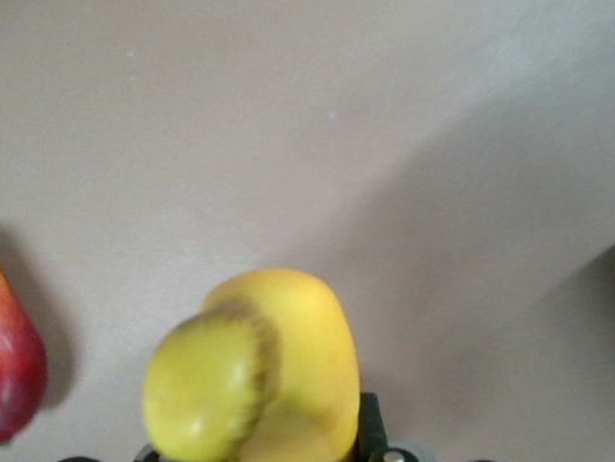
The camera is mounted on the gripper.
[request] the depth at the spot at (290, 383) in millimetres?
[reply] 114 millimeters
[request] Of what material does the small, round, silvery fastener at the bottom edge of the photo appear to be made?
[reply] Metal
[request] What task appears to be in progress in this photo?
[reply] Grasping yellow, fruit-like objects
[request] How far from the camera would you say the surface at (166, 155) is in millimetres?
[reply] 307 millimeters
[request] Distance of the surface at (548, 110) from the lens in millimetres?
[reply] 298 millimeters
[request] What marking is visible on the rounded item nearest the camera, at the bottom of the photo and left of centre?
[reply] It has a jagged, brownish band curving along its right side.
